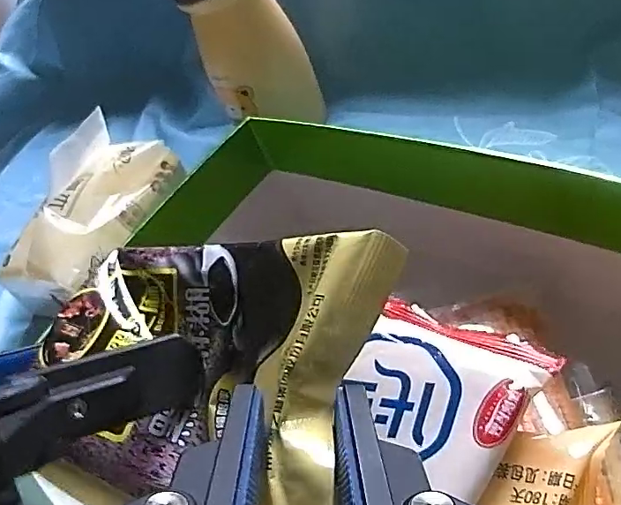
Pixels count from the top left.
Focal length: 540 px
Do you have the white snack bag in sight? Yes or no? Yes
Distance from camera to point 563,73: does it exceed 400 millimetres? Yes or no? No
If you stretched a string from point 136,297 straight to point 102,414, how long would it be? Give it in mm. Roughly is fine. 48 millimetres
